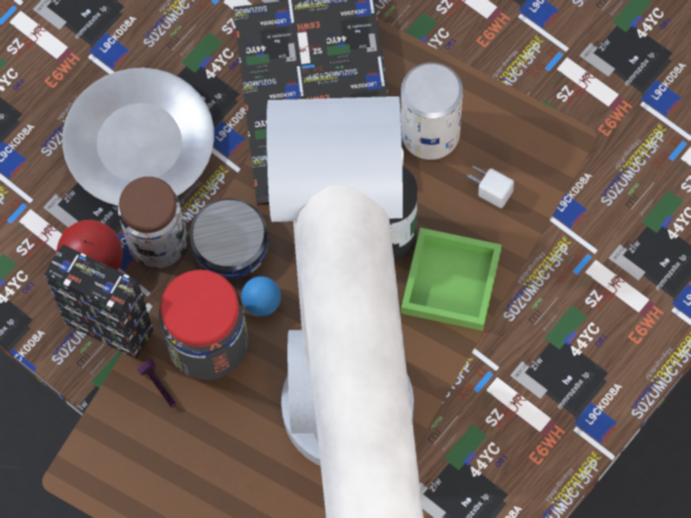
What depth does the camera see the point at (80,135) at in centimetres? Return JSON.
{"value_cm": 258}
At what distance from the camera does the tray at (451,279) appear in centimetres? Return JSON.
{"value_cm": 252}
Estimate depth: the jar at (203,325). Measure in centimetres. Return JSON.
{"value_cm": 238}
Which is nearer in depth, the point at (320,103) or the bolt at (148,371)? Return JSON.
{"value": "point at (320,103)"}
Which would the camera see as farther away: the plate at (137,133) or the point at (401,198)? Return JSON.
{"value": "plate at (137,133)"}
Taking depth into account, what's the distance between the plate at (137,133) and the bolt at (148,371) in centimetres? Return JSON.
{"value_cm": 28}
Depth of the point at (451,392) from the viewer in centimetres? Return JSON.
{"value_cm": 248}
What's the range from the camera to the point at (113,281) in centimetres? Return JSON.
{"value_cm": 236}
